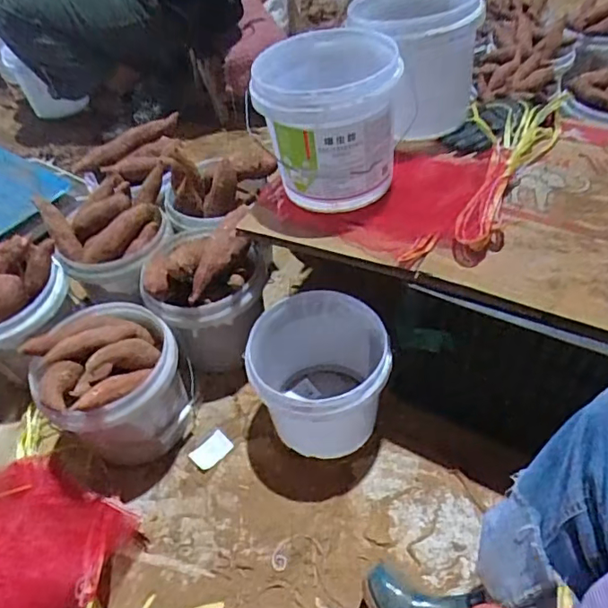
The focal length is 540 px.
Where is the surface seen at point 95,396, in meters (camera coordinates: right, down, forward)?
(-0.285, 0.127, 0.739)

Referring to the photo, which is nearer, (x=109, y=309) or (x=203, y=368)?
(x=109, y=309)

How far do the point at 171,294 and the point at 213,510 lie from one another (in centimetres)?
34.6

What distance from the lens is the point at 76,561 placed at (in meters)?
0.735

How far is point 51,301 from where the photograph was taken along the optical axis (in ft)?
3.061

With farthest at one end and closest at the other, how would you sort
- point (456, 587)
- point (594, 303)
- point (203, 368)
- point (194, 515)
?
1. point (203, 368)
2. point (194, 515)
3. point (456, 587)
4. point (594, 303)

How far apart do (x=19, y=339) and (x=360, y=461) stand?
1.979 ft

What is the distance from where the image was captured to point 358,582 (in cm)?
74.2

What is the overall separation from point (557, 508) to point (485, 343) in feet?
0.873

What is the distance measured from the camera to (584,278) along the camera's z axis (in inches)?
27.43

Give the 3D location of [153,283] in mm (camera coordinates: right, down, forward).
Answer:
(-242, -33, 873)

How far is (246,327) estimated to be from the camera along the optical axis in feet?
3.221

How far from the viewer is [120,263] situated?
99.3 cm

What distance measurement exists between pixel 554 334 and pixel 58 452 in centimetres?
79.2

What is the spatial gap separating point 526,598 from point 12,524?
2.226 ft

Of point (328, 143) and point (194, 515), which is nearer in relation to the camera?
point (328, 143)

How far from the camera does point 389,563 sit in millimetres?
766

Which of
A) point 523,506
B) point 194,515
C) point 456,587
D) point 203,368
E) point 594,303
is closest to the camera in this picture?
point 523,506

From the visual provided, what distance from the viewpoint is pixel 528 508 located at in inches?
22.11

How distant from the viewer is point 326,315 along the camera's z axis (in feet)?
2.954

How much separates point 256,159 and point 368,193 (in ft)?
1.222

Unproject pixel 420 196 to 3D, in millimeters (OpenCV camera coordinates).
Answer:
(180, -166, 840)

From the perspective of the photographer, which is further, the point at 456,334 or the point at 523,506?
the point at 456,334
